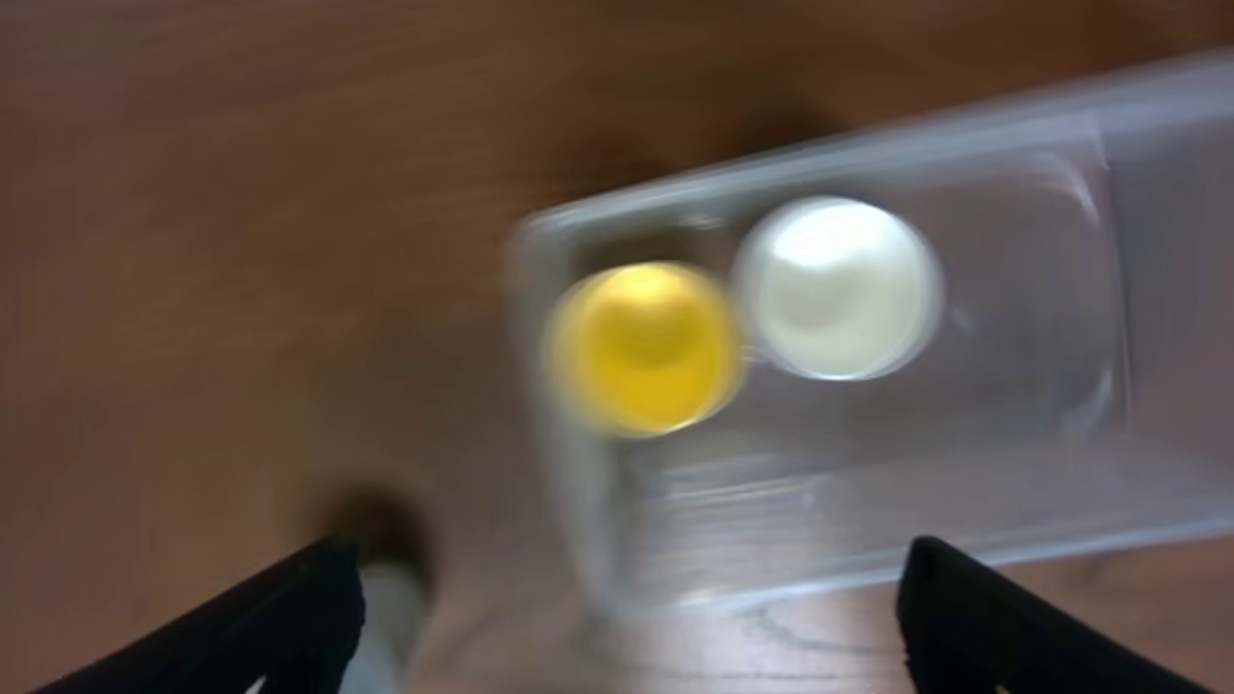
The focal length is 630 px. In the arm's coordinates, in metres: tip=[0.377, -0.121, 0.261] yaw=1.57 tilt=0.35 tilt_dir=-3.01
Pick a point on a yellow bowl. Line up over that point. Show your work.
Yellow bowl: pixel (644, 349)
Spot straight below the gripper: (638, 378)
Offset right in the picture ≈ 0.002 m
Offset up in the picture ≈ 0.013 m
Picture right, in the arm's axes = (cos(yaw), sin(yaw)) = (cos(1.57), sin(1.57)) = (0.001, 1.000)
Picture up, in the arm's axes = (-sin(yaw), cos(yaw)) = (-1.000, 0.001)
Move = offset right × picture right + offset up × picture up = 0.002 × (0.001, 1.000) + 0.013 × (-1.000, 0.001) = (-0.013, 0.002) m
Target = tip + move = (0.377, -0.121) + (-0.013, 0.002) = (0.364, -0.119) m
Length of the move = √((-0.013)² + 0.002²) = 0.013 m
Lined up before the move (within 0.02 m)? 0.013 < 0.02, so yes
